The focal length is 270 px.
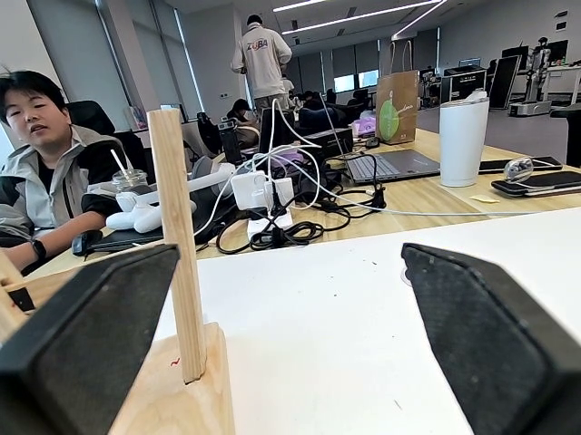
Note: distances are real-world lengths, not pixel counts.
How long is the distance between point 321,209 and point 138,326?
0.567m

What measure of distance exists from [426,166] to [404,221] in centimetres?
35.0

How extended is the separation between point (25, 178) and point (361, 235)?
108.3 cm

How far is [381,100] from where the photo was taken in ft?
3.880

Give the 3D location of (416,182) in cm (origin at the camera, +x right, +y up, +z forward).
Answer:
(31.2, 13.0, 67.9)

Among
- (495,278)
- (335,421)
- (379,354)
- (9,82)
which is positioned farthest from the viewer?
(9,82)

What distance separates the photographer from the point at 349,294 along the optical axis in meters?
0.336

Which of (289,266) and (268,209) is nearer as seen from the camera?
(289,266)

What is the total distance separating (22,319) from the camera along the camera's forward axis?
0.201 m

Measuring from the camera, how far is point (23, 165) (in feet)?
2.962

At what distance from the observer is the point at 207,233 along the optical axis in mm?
571

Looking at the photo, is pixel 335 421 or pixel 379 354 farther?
pixel 379 354

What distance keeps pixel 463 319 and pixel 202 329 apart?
0.707 ft

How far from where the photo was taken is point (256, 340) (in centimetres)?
29.8

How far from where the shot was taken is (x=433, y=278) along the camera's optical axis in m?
0.079

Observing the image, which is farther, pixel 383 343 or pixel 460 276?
pixel 383 343

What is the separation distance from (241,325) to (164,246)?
25.3 cm

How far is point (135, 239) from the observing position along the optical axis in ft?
1.904

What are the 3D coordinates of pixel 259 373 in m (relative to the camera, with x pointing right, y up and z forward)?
(-0.029, -0.131, 0.260)

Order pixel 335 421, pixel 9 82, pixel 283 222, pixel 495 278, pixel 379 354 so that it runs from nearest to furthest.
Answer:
pixel 495 278, pixel 335 421, pixel 379 354, pixel 283 222, pixel 9 82

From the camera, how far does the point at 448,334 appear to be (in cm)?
7.3

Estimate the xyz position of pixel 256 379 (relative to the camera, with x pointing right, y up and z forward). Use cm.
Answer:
(-3.1, -13.4, 25.6)

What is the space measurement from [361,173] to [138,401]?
2.348 ft
